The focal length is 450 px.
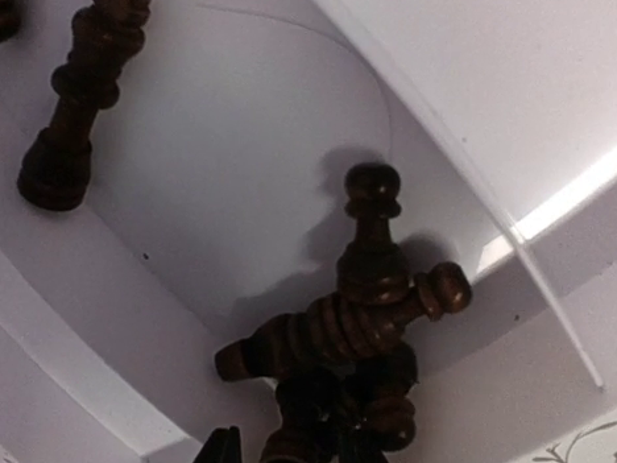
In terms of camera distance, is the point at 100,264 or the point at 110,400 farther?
the point at 110,400

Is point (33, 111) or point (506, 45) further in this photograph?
point (33, 111)

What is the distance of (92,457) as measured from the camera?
5.53 inches

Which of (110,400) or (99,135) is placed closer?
(99,135)

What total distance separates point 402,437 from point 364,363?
0.065 feet

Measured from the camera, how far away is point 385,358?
98 millimetres

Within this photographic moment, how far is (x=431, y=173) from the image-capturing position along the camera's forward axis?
91 millimetres

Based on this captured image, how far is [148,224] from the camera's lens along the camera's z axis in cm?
10.7

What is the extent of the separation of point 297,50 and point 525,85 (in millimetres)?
46

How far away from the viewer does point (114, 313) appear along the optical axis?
98mm

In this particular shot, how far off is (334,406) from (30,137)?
0.339ft

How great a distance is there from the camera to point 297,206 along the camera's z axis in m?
0.099

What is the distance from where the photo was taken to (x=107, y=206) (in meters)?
0.107

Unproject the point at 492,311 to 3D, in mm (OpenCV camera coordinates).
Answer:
(45, 20, 102)

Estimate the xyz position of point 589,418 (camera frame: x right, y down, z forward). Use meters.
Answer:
(0.054, 0.036, 0.069)

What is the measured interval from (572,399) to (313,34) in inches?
3.50

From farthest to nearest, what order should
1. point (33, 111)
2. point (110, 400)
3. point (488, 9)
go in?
1. point (110, 400)
2. point (33, 111)
3. point (488, 9)

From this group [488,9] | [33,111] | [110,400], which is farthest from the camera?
[110,400]

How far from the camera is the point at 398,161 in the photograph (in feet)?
0.298

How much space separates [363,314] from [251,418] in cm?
4.3

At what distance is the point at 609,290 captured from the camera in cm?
8.7

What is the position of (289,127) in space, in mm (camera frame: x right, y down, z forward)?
(-4, -22, 91)

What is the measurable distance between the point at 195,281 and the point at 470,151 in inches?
2.87
